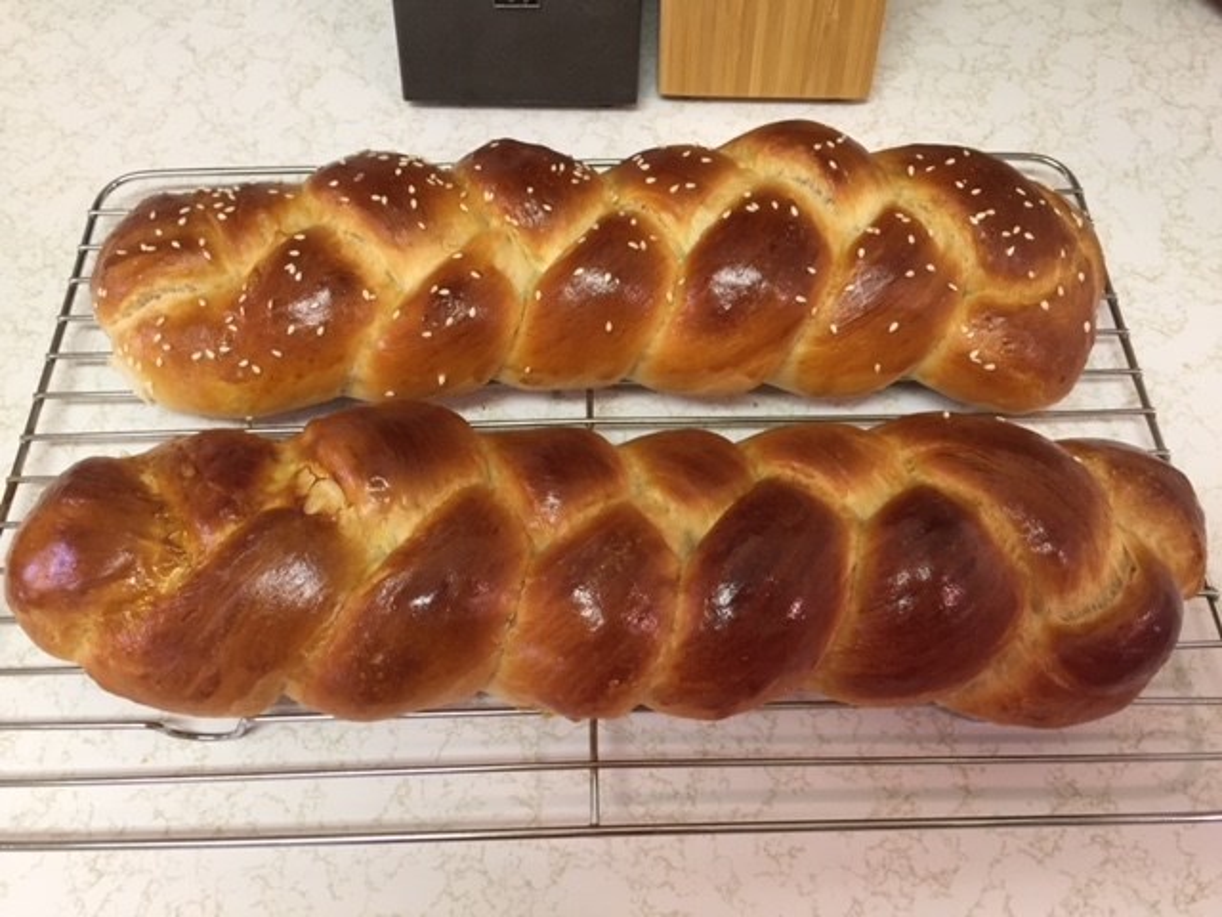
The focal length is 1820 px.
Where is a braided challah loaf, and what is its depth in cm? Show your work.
Position in the image: (611, 274)
Opposite edges: (92, 289), (1100, 266)
Apparent size = √((1100 − 92)² + (289 − 266)²) = 1008 px
Physical size ≈ 35.5 cm
Depth = focal length × physical size ÷ apparent size = 1820 × 35.5 ÷ 1008 = 64.1 cm
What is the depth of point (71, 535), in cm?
56.4
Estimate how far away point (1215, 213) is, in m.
0.743
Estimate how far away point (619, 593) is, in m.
0.561
